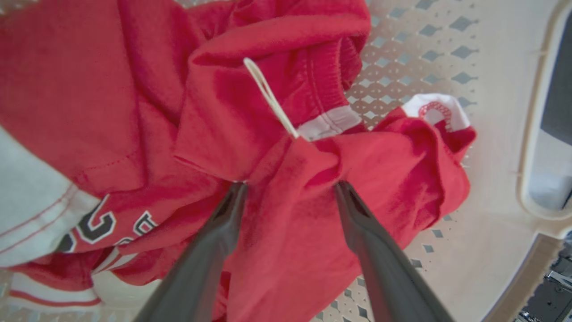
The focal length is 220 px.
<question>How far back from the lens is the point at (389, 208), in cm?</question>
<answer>12.7 centimetres</answer>
